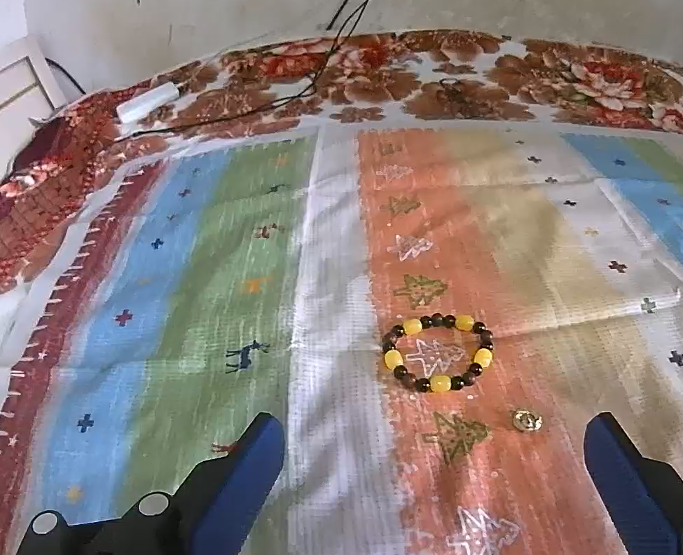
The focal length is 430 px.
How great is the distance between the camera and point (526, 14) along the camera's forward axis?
2.632ft

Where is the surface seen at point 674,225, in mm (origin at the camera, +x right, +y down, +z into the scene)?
(376, -68, 385)

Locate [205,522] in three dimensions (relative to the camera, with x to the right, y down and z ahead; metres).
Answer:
(-0.029, 0.046, 0.072)

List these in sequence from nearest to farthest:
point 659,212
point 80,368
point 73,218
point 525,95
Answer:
point 80,368, point 659,212, point 73,218, point 525,95

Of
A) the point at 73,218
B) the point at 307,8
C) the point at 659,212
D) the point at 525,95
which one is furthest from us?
the point at 307,8

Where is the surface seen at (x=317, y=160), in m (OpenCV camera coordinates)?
(-0.035, -0.153, 0.553)

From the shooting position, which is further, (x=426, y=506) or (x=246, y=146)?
(x=246, y=146)

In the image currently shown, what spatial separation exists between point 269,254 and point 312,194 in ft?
0.37

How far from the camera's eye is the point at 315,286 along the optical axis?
14.54 inches

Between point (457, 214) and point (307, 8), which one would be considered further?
point (307, 8)

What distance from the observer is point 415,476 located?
22.9cm

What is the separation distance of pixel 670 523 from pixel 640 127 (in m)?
0.83

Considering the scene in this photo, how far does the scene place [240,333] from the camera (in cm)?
33.5

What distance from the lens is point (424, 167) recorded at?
514 mm

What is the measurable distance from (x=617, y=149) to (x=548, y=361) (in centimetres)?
46.9

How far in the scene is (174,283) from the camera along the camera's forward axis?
39.4cm

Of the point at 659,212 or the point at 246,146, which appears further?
the point at 246,146

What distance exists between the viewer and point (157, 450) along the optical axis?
0.26 metres

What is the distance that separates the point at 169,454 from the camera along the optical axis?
0.840ft

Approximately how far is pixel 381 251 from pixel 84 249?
368 mm

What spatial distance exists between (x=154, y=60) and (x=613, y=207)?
1.03m

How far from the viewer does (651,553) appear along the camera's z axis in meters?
0.05

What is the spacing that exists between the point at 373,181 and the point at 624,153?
0.40 m
